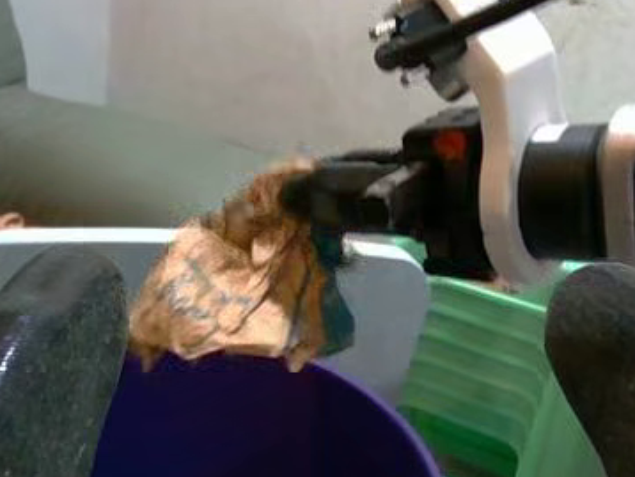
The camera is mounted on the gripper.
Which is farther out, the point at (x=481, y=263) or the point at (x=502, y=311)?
the point at (x=502, y=311)
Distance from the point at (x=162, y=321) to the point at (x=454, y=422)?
I get 62.8cm.
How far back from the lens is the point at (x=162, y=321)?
It's 32.9cm away.
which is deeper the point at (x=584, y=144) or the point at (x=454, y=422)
The point at (x=454, y=422), it's more distant.
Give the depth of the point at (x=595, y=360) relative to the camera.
It's 9.3cm away.
